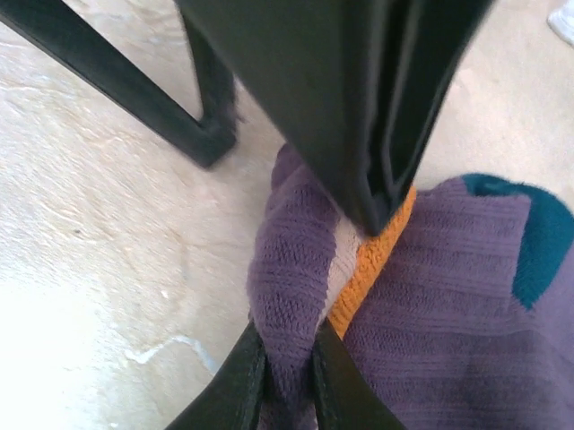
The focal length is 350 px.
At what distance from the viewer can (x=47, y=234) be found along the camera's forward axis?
10.8cm

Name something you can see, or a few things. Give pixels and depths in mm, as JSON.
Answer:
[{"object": "purple socks", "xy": [430, 296], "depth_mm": 109}]

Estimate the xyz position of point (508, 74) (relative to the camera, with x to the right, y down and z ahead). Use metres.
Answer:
(0.118, -0.073, 0.186)

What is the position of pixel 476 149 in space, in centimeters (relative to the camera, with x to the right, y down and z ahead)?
(8.7, -2.9, 15.9)

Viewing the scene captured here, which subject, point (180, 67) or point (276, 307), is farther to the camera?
point (180, 67)

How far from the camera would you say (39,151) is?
11.8 cm

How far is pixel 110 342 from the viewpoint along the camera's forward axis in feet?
0.327

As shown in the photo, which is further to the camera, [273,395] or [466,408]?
[466,408]

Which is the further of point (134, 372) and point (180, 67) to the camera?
point (180, 67)

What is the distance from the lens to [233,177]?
12.8 cm

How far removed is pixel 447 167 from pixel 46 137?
0.155 m

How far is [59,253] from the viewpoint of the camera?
0.349 feet

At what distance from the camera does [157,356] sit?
0.330 ft

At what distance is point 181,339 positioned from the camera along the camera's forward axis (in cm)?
10.4

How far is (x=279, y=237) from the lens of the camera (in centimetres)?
8.6

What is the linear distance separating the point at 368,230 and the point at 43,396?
0.314 feet

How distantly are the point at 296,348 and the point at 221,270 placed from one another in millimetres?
47

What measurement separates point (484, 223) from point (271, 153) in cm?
7.8
